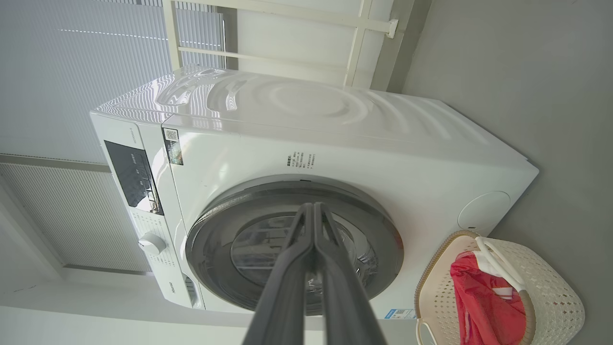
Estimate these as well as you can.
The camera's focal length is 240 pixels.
sensor-to-spot at [338, 78] distance (mm) = 1206
the spot at [374, 285] depth value (mm) = 570
range the spot at [221, 116] to the spot at [374, 285] (mm) = 519
the spot at [267, 263] depth from viewpoint (mm) = 601
the spot at [382, 306] → the spot at [83, 184] length (mm) = 2152
the spot at [500, 121]/the spot at [382, 306] farther from lens = spot at [382, 306]
closer: the spot at [83, 184] or the spot at [221, 116] = spot at [221, 116]
